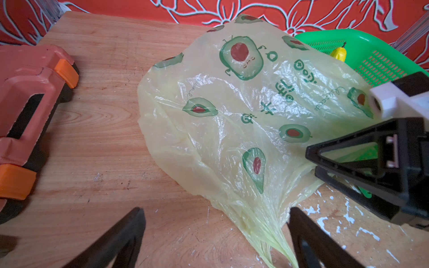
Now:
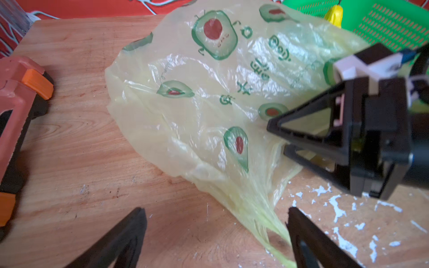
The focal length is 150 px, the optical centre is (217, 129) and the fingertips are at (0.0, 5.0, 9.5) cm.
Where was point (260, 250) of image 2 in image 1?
[251, 256]
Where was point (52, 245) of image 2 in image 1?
[64, 224]
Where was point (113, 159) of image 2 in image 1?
[127, 153]
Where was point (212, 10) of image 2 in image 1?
[239, 36]
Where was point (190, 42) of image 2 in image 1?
[218, 63]
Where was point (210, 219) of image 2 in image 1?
[209, 222]
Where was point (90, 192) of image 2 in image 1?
[103, 181]
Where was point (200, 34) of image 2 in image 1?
[227, 56]
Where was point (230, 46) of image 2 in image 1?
[256, 68]
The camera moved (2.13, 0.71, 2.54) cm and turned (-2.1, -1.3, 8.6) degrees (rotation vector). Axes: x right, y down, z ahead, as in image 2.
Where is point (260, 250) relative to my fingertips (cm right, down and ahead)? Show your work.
Match in image 1: (251, 256)
Lens distortion: small, but non-square pixels can throw off triangulation
Depth ≈ 18.2 cm
Right of the camera ≈ 5.2 cm
Down from the camera ≈ 13.7 cm
From the fingertips = (right, down, depth) - fingertips = (5.2, 13.7, 18.2) - (0.0, 5.0, 9.5) = (5.2, 8.7, 8.7) cm
Between the fingers? no
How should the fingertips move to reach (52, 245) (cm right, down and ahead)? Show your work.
Match in image 1: (64, 224)
Lens distortion: small
With the camera's turn undone = (64, 224) rotated by (2.1, 1.3, -8.6) degrees = (89, 235)
Parallax in x = 89 - 52 = 37 px
Pixels from centre = 89 - 217 = -128 px
Depth = (focal length × move right - pixels from centre × move ahead) / parallax = (150 × 2.13 - (-128) × 2.54) / 37 = (319.5 - (-325.12)) / 37 = 644.62 / 37 = 17.4 cm
Right of the camera ≈ -19.1 cm
Down from the camera ≈ 12.6 cm
From the fingertips = (right, down, depth) - fingertips = (-19.1, 12.6, 17.4) - (0.0, 5.0, 9.5) = (-19.1, 7.6, 7.9) cm
Between the fingers? no
